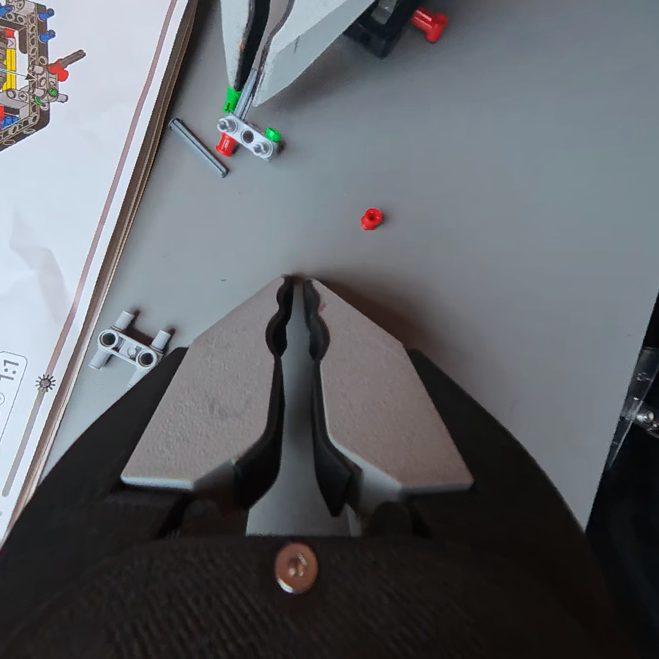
Q1. Is pixel [354, 221] farther from the camera than pixel [537, 74], or is it the other way around?
A1. Comparing how far pixel [354, 221] and pixel [537, 74] are from the camera, the farther is pixel [537, 74].

Q2. How far back from the lens is pixel [37, 133]?
A2. The camera is separated from pixel [37, 133] by 5.2 inches.

Q3. If I'm looking through this camera, how far away is pixel [491, 377]?
A3. Pixel [491, 377] sits 6.5 inches from the camera.

Q4. What is the direct line distance between pixel [641, 593] and pixel [554, 149]?
A4. The real-world distance between pixel [641, 593] and pixel [554, 149] is approximately 10.0 inches.

Q5. How far back from the lens is pixel [43, 234]?
A5. Seen from the camera, pixel [43, 234] lies at a depth of 5.1 inches.

Q6. Tell which is farther away: pixel [554, 149] or pixel [641, 593].
A6. Comparing how far pixel [554, 149] and pixel [641, 593] are from the camera, the farther is pixel [641, 593].

